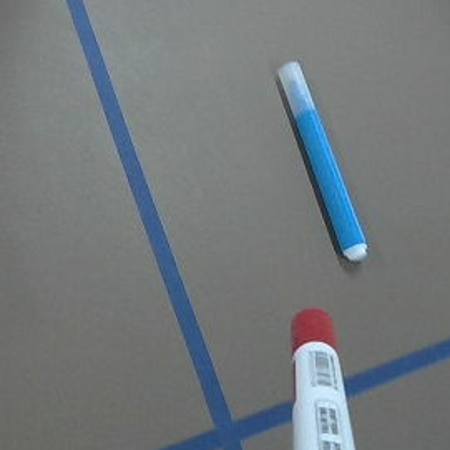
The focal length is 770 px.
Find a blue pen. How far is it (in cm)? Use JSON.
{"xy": [309, 127], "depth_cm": 48.8}
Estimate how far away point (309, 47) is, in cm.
53.3
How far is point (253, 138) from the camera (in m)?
0.482
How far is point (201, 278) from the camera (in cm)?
42.9
